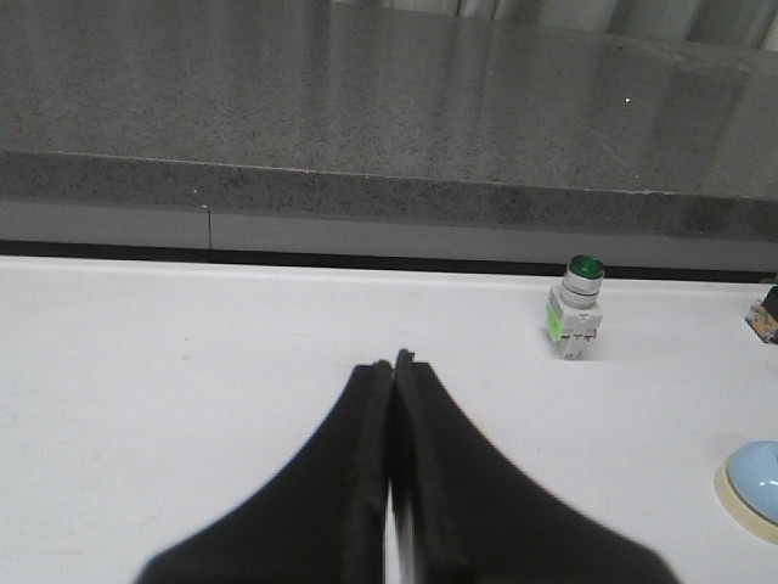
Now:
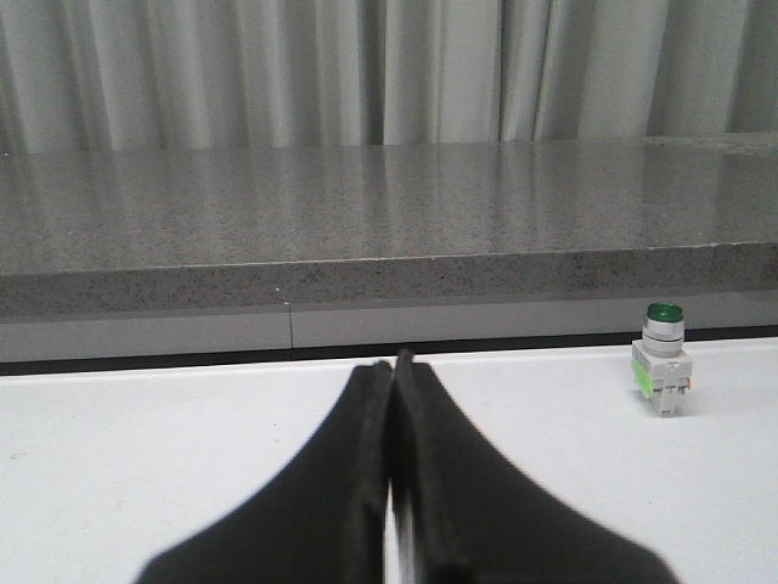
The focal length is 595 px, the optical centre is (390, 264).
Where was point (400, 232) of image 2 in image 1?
[336, 136]
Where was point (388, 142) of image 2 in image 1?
[336, 0]
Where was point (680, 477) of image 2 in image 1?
[569, 424]
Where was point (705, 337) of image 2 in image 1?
[619, 275]
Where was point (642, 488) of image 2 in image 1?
[533, 433]
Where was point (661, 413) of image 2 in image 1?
[565, 355]
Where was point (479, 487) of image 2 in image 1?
on the gripper
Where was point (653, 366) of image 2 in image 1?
[565, 316]
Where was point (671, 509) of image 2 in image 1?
[556, 457]
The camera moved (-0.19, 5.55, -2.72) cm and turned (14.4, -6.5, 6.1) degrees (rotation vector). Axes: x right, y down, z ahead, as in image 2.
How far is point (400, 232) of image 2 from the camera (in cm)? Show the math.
Match in image 1: (336, 136)
Lens distortion: small
Corrected for the turn = (336, 136) rotated by (-14.4, 6.5, -6.1) degrees = (399, 290)
Parallax in y = 290 - 232 = 58 px
Pixels from centre = 290 - 264 = 26 px
Depth = (focal length * move down - pixels from centre * move ahead) / parallax = (595 * 5.55 - 26 * (-2.72)) / 58 = (3302.25 - (-70.72)) / 58 = 3372.97 / 58 = 58.2 cm
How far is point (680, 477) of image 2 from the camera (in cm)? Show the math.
Match in image 1: (569, 424)
Lens distortion: small
Corrected for the turn = (569, 424) rotated by (-14.4, 6.5, -6.1) degrees = (697, 584)
Parallax in y = 584 - 477 = 107 px
Pixels from centre = 584 - 264 = 320 px
Depth = (focal length * move down - pixels from centre * move ahead) / parallax = (595 * 5.55 - 320 * (-2.72)) / 107 = (3302.25 - (-870.4)) / 107 = 4172.65 / 107 = 39.0 cm
